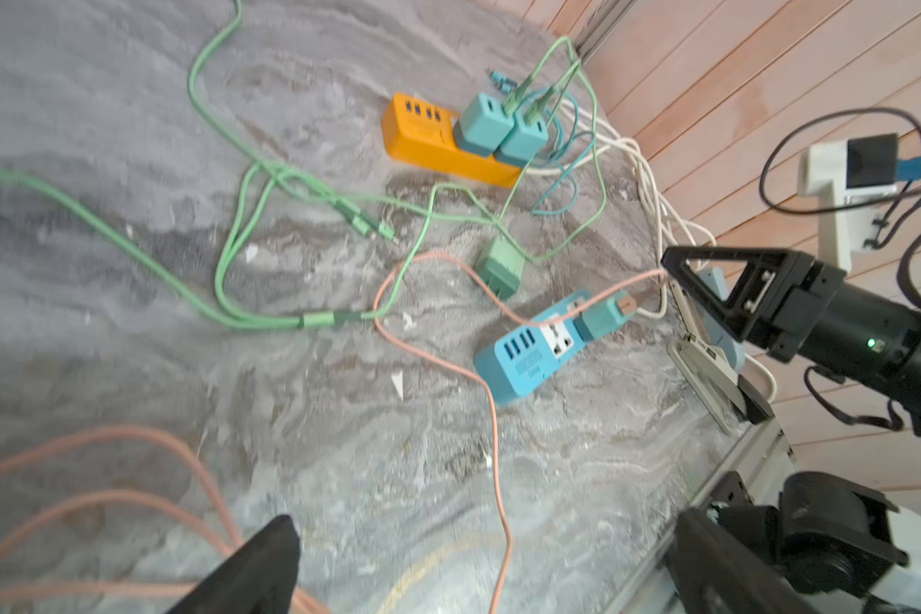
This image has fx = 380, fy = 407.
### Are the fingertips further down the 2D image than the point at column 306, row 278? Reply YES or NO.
YES

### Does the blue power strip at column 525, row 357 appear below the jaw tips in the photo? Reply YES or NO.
NO

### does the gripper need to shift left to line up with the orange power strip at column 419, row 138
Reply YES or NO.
YES

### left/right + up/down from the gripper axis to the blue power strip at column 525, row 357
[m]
0.032 m right, then 0.092 m down

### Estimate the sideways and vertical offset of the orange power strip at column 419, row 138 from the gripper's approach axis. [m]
0.061 m left, then 0.060 m up

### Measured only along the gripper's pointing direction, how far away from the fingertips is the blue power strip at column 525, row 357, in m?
Approx. 0.209 m

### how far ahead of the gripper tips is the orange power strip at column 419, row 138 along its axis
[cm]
Approx. 31.0 cm

